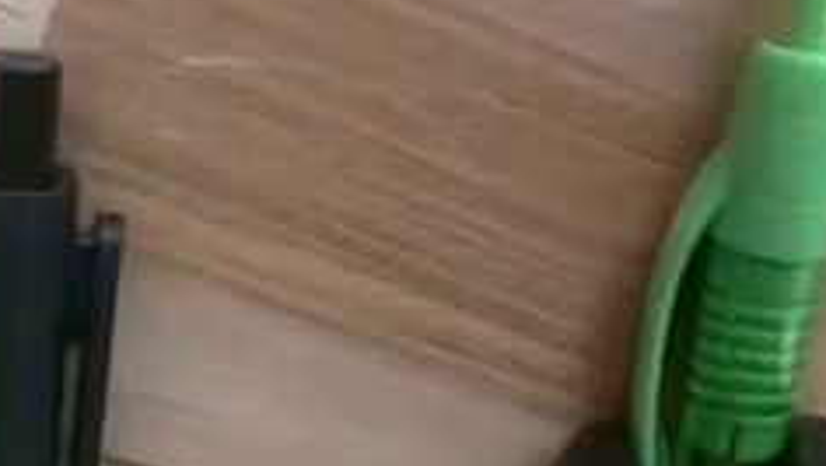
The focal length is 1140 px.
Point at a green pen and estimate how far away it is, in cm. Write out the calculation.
Pixel: (757, 229)
Edge pixels: (639, 369), (799, 405)
Size in pixels = √((799 - 639)² + (405 - 369)²) = 164 px
Actual size ≈ 1.4 cm
Depth = focal length · actual size / size in pixels = 1140 · 1.4 / 164 = 9.7 cm
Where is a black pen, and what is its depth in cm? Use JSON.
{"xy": [26, 271], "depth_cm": 8.9}
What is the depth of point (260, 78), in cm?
9.1
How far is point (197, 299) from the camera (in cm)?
9.7
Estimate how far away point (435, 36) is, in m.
0.092
